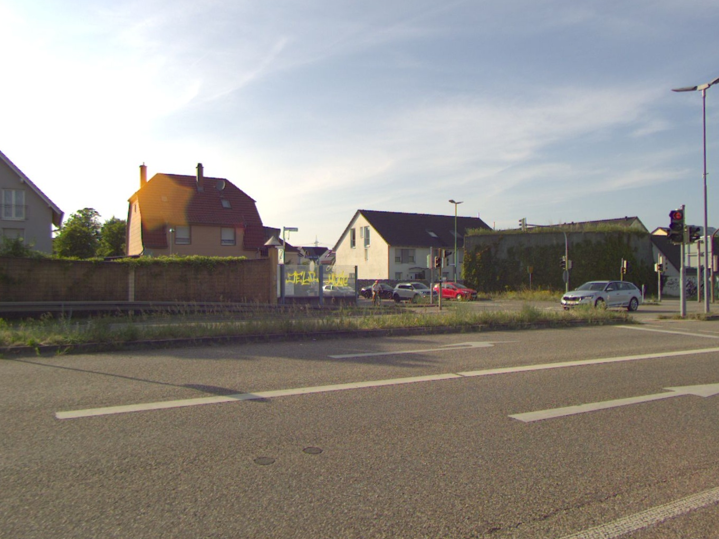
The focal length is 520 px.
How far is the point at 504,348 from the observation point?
388 inches

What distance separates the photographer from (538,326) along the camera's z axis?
13622 millimetres

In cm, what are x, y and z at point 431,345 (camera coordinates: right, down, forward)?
(130, 135, 979)

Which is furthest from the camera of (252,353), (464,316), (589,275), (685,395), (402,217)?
(402,217)

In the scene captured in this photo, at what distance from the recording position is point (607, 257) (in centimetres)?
5349

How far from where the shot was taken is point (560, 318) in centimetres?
1501

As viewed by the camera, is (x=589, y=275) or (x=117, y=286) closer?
(x=117, y=286)

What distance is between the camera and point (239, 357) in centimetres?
782

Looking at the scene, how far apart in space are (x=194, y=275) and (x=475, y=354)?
15.1 meters

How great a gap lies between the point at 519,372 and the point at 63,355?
671 centimetres

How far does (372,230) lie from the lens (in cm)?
6359

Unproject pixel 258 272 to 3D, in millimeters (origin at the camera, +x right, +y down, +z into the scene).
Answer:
(-4470, 119, 22657)

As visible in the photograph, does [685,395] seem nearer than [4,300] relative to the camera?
Yes

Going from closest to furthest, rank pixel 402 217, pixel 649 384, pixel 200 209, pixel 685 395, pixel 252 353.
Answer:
pixel 685 395 → pixel 649 384 → pixel 252 353 → pixel 200 209 → pixel 402 217

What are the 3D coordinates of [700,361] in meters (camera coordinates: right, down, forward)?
(5.69, 1.47, 9.29)

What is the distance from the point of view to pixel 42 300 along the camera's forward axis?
1658cm

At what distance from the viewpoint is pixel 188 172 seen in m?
45.8

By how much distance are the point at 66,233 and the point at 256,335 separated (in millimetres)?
74218

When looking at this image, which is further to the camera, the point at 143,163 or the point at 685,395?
the point at 143,163

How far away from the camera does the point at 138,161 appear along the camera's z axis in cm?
4299

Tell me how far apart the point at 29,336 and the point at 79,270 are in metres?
11.8

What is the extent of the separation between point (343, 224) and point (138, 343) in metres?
60.3

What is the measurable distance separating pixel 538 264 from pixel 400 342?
47.7 m
